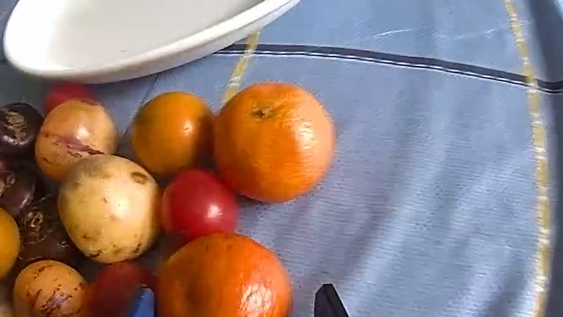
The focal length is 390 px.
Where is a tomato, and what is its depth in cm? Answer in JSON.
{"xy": [197, 202], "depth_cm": 14.0}
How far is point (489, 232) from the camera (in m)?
0.130
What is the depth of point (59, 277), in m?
0.137
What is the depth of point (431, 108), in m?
0.162
